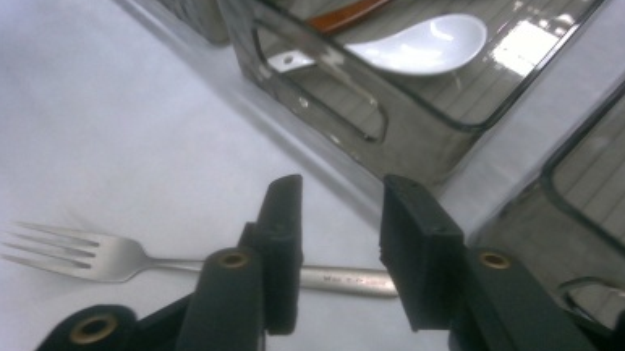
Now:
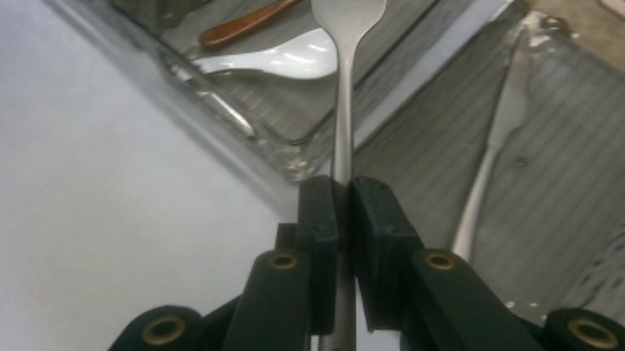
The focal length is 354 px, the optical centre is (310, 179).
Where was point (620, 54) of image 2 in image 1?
out of view
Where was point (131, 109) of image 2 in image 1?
[203, 110]
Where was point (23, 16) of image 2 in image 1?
[90, 14]
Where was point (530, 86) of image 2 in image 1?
out of view
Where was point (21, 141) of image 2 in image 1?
[71, 143]
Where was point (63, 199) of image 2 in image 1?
[114, 215]
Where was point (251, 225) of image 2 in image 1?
[359, 259]
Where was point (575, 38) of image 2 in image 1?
out of view
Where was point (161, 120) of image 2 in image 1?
[238, 123]
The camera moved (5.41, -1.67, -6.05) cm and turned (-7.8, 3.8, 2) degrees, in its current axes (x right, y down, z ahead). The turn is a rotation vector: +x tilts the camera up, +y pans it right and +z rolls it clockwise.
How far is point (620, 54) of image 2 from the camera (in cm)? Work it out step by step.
In image 1: out of view, so can't triangulate
Estimated depth ≈ 27.3 cm
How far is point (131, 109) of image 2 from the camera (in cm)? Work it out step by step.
In image 1: (203, 110)
Lens distortion: small
With the camera's turn undone = (203, 110) rotated by (7.8, -3.8, -2) degrees = (169, 60)
Parallax in y = 60 - 109 = -49 px
Pixels from centre = 60 - 179 = -119 px
Depth = (focal length × move down - pixels from centre × move ahead) / parallax = (354 × (-1.67) - (-119) × (-6.05)) / (-49) = (-591.18 - 719.95) / (-49) = -1311.13 / (-49) = 26.8 cm
